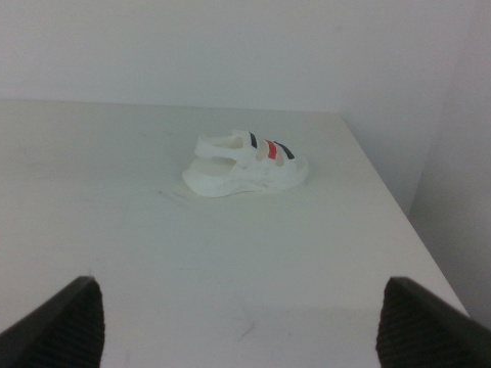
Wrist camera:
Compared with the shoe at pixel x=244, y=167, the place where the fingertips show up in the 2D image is lower.
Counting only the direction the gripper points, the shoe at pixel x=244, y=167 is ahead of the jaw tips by 33 centimeters.
